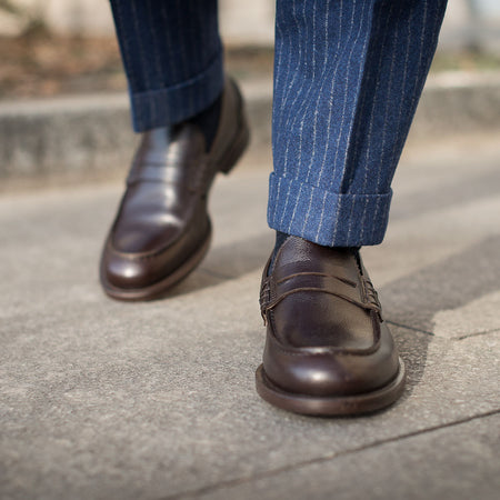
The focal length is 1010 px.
(1) How far into the scene is the leather saddle strap at (318, 286), counting from the camera (centimeters)?
Solution: 75.5 cm
(2) Work out how far the dark brown leather loafer at (169, 203) is from the leather saddle strap at (318, 286). (in centimeters)
Solution: 27.8 cm
(3) Tell me which of the spot at pixel (341, 305) and the dark brown leather loafer at (169, 203) sits nearer to the lens.
Solution: the spot at pixel (341, 305)
